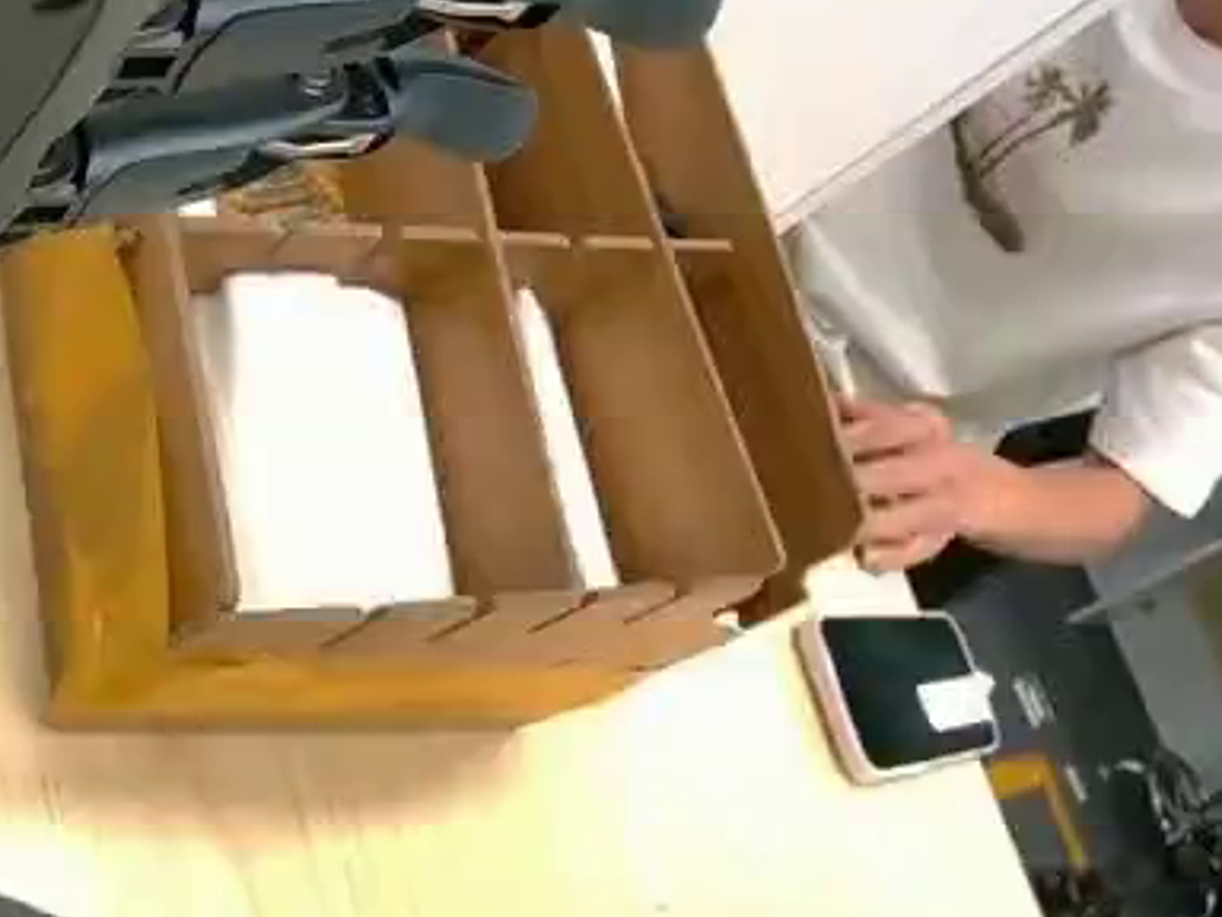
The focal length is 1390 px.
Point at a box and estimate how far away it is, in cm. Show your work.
Location: (685, 390)
Edge pixels: (37, 543), (786, 285)
Size in pixels = sqrt((786 - 37)**2 + (543 - 285)**2) = 792 px
Physical size ~ 20.4 cm
Depth = focal length * physical size / size in pixels = 1390 * 20.4 / 792 = 35.8 cm
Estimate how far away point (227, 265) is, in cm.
31.0
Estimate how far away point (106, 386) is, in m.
0.316
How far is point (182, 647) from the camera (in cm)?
29.5
